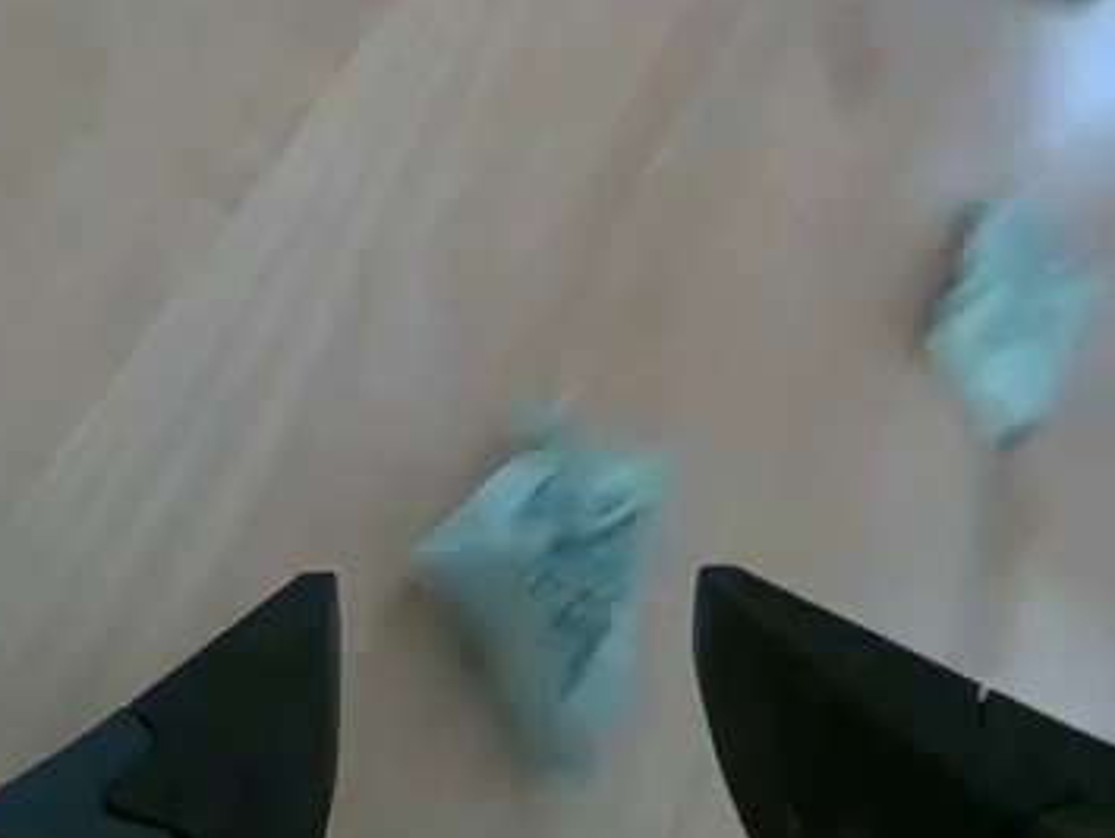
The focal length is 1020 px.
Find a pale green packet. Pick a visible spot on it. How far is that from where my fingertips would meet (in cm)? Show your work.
Where the fingertips would meet: at (512, 602), depth ≈ 11.0 cm
Pale green packet: at (543, 578), depth ≈ 12.9 cm
Ahead = object depth - fingertip depth = 12.9 - 11.0 = 1.9 cm
Right of the fingertips ≈ 0.6 cm
Down from the fingertips ≈ 0.0 cm
Straight-line distance = √(ahead² + right² + down²) = √(1.9² + 0.6² + 0.0²) = 2.0 cm
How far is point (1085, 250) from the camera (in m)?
0.223
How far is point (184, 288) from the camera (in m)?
0.127
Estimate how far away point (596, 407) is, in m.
0.149
